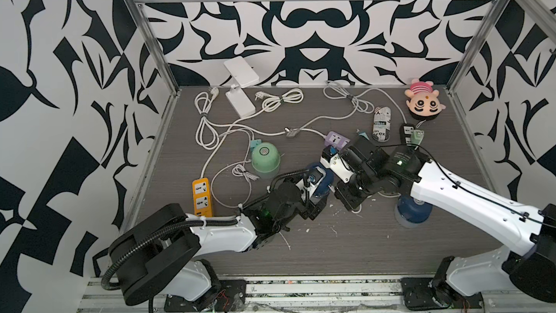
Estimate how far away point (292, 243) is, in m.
0.840
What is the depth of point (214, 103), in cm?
116.7
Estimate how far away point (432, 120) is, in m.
1.096
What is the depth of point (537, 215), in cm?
43.5
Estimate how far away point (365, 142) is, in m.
0.588
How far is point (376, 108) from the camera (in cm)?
112.2
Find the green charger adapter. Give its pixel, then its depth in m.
(416, 136), 0.981 m
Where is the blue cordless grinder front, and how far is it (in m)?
(410, 212), 0.802 m
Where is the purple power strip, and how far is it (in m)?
(331, 135), 1.044 m
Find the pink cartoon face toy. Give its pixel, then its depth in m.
(423, 102), 1.065 m
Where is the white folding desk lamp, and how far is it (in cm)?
(243, 76), 91.0 cm
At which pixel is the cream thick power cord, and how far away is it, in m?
(291, 132), 1.049 m
